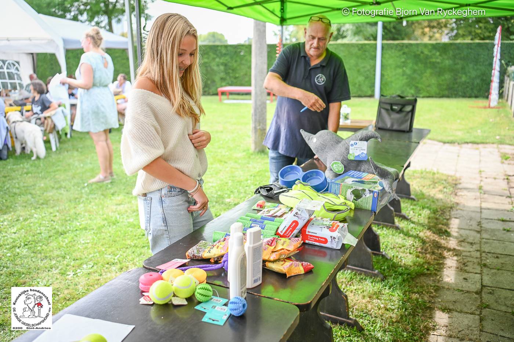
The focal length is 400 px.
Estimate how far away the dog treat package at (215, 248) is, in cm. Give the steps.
Edge pixels: (202, 256), (228, 242)
Physical size ≈ 10.9 cm
Size in pixels = √((228 - 202)² + (256 - 242)²) = 30 px
Distance = focal length × physical size / size in pixels = 400 × 10.9 / 30 = 145.3 cm
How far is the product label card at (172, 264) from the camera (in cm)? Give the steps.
Edge pixels: (158, 269), (188, 259)
Physical size ≈ 11.2 cm
Size in pixels = √((188 - 158)² + (269 - 259)²) = 32 px
Distance = focal length × physical size / size in pixels = 400 × 11.2 / 32 = 140.0 cm
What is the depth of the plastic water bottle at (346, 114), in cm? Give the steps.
Edge pixels: (346, 104), (345, 123)
Physical size ≈ 25.2 cm
Size in pixels = √((346 - 345)² + (123 - 104)²) = 19 px
Distance = focal length × physical size / size in pixels = 400 × 25.2 / 19 = 530.5 cm
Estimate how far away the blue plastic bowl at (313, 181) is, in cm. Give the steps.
Edge pixels: (301, 180), (327, 180)
Physical size ≈ 14.9 cm
Size in pixels = 327 - 301 = 26 px
Distance = focal length × physical size / size in pixels = 400 × 14.9 / 26 = 229.2 cm
